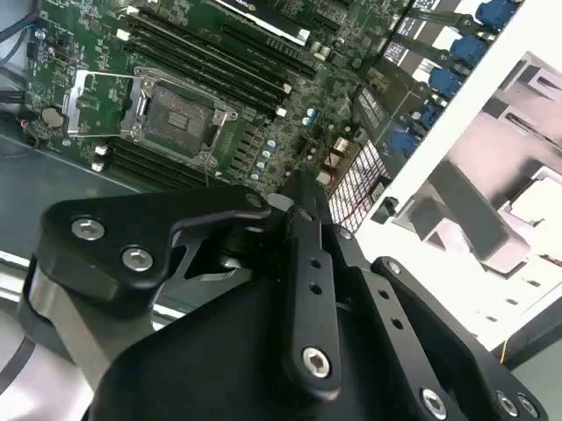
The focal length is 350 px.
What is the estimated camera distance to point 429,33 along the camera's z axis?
0.296 m

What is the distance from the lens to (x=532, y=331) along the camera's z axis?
1.732 meters

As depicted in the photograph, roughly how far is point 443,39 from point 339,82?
99 mm

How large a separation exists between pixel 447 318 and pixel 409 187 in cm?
11.7

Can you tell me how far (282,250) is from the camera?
10.3 cm

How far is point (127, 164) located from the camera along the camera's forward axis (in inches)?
14.50

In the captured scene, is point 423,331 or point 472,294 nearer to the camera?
point 423,331

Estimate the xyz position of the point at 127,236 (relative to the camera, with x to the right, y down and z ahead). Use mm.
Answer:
(-33, 6, 75)

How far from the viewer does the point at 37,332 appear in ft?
0.260

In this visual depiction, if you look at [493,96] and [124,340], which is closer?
[124,340]

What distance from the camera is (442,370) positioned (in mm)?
93

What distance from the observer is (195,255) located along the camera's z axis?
0.106 metres

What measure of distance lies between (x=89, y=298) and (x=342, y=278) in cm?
6.8

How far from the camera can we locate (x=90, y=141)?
0.359 meters

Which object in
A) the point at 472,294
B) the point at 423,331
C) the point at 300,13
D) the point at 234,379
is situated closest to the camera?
the point at 234,379

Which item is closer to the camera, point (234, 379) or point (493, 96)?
point (234, 379)

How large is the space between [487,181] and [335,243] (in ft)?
1.105

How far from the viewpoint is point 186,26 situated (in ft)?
0.978

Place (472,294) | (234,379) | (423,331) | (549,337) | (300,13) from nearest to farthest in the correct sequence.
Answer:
(234,379)
(423,331)
(300,13)
(472,294)
(549,337)

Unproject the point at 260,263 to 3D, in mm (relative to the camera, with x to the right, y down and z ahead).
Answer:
(-6, 18, 113)

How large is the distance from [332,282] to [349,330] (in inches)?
0.48

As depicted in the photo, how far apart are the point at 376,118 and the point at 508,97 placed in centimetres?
17.7

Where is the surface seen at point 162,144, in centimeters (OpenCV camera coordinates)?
(-12.0, -6.6, 35.5)
